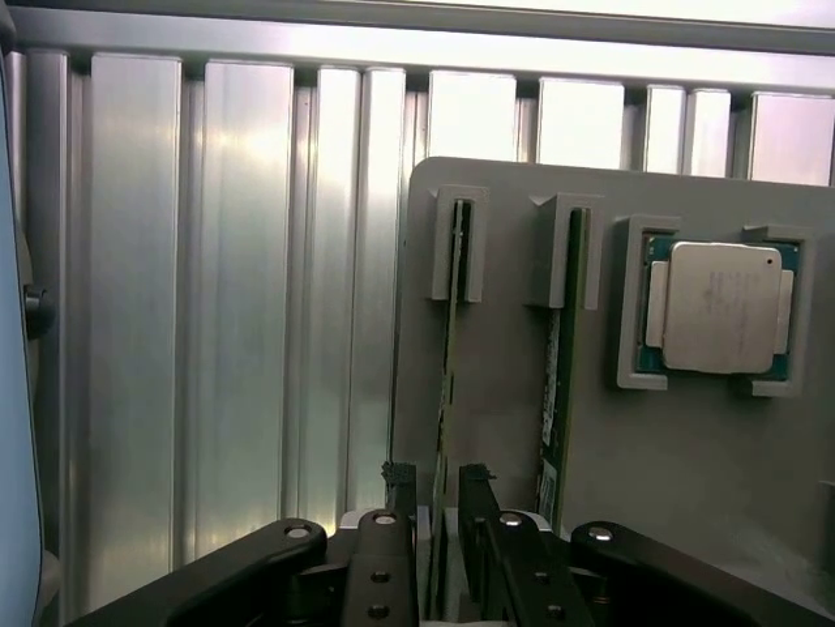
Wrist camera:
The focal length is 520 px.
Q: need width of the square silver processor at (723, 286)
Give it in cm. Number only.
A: 3.8
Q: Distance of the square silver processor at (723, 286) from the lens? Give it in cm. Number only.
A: 16.9
